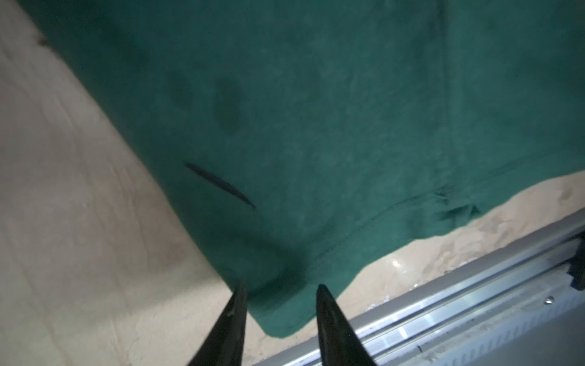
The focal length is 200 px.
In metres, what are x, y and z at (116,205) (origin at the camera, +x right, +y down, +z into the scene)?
(-0.067, 0.011, 0.083)

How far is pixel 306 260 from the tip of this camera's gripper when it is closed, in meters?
0.02

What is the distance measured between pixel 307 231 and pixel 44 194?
0.348ft

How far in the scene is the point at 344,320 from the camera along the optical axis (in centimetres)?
7.2

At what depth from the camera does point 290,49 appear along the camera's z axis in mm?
73

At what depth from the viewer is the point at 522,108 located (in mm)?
100

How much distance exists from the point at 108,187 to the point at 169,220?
2.5 centimetres

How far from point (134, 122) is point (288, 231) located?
0.247ft

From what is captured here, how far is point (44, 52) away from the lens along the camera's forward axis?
0.06 meters

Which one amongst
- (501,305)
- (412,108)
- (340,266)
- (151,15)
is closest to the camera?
(151,15)

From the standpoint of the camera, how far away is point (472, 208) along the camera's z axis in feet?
0.40

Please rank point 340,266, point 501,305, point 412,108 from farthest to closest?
point 501,305, point 340,266, point 412,108

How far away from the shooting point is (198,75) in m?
0.07

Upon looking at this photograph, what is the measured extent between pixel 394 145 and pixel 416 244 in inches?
2.99

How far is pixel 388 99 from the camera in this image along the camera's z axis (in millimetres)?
86

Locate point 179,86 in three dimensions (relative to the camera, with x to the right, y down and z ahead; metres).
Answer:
(-0.036, -0.029, 0.071)

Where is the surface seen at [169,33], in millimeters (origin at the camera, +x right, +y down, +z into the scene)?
(-36, -43, 65)

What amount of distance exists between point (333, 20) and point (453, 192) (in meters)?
0.10

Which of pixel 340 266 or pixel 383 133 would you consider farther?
pixel 340 266

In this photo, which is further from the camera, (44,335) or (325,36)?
(44,335)

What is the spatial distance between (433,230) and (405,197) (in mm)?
36

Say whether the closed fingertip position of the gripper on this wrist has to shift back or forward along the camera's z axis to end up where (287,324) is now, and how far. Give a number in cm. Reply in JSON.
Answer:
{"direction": "forward", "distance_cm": 2.9}

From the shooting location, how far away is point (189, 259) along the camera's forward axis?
99mm

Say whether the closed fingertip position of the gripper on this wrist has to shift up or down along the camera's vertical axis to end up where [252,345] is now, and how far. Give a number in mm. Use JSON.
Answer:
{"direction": "down", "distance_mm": 49}

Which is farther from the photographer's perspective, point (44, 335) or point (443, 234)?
point (443, 234)

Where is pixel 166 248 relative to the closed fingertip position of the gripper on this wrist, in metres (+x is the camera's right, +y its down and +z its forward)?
(-0.052, -0.020, 0.000)

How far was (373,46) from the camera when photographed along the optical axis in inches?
3.05
